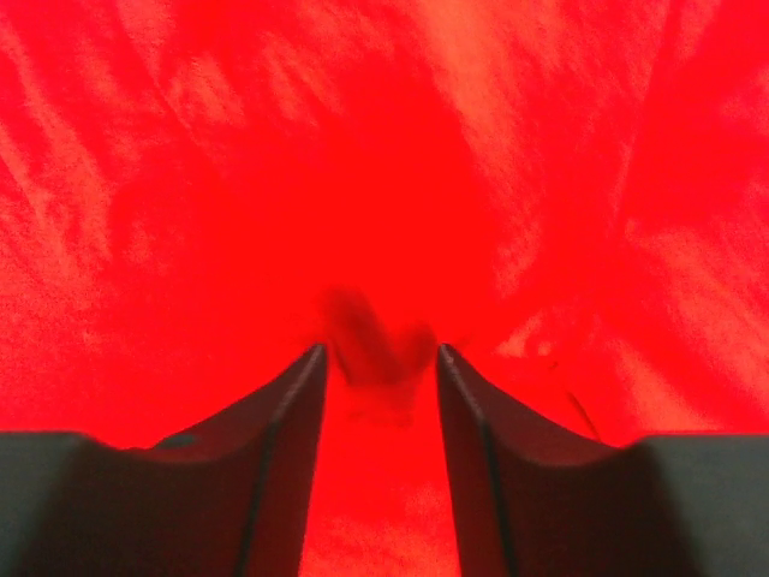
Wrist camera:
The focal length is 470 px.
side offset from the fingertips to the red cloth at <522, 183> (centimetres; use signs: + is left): -4.5
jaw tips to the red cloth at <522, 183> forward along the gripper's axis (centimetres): 4.2
